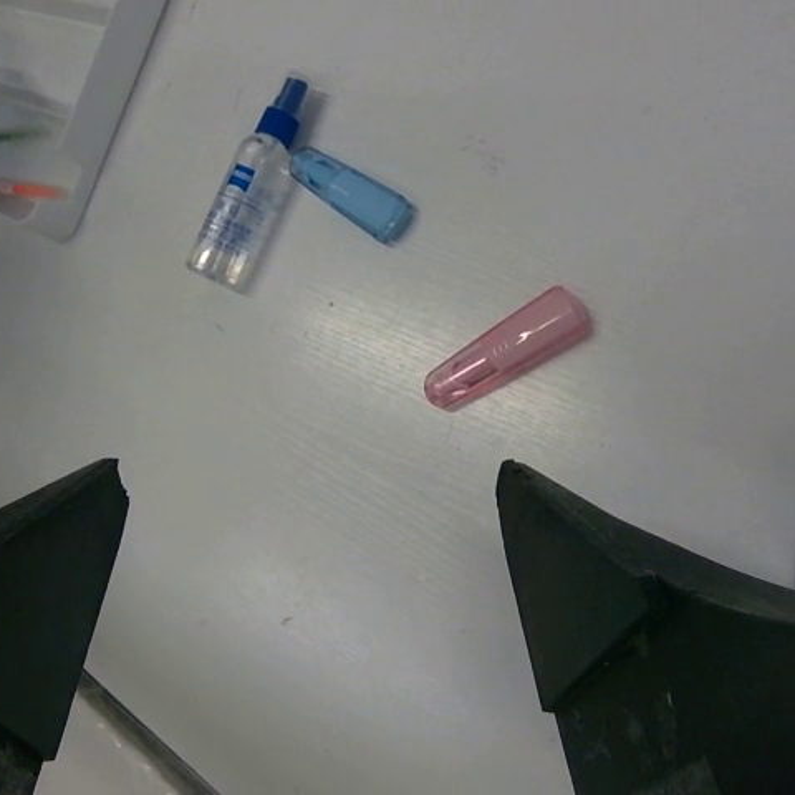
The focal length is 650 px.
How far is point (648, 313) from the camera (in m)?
0.297
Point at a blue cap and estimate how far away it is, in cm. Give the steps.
Pixel: (280, 123)
Edge pixels: (274, 137), (302, 80)
Apparent span = sqrt((302 - 274)^2 + (137 - 80)^2) = 64 px
Actual span: about 3.7 cm
Depth = focal length * actual span / apparent span = 650 * 3.7 / 64 = 37.6 cm
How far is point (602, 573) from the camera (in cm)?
9.0
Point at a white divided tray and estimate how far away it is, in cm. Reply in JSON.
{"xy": [52, 65], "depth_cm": 49.9}
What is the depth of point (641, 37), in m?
0.313
